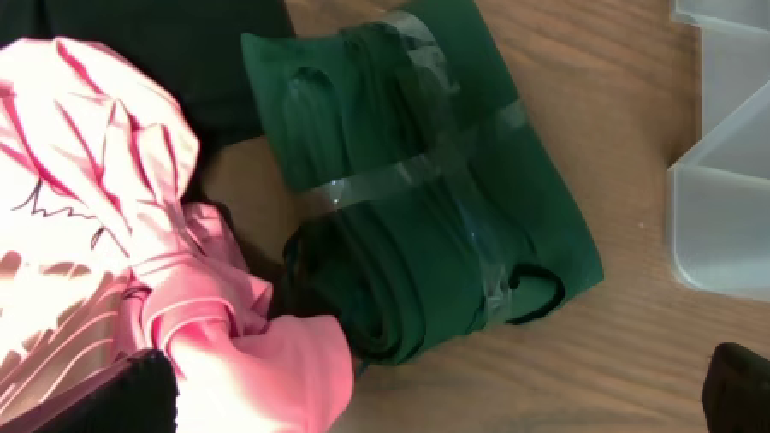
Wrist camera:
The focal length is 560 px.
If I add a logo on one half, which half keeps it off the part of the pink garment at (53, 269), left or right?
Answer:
Right.
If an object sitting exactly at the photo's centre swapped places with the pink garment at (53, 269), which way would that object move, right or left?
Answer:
Left.
